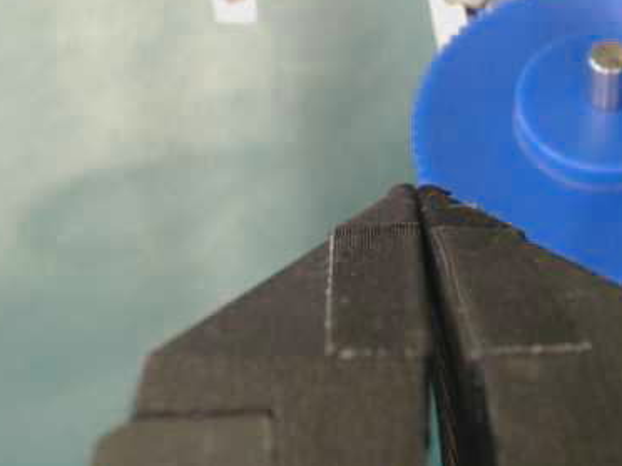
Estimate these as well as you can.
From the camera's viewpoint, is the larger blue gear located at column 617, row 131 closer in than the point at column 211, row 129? Yep
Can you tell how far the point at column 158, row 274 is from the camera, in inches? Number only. 14.1
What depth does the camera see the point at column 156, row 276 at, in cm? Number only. 35.9
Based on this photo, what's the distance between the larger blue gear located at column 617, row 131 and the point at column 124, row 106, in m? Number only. 0.186
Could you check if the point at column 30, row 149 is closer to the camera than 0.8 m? Yep
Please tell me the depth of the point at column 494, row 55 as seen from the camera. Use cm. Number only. 32.8
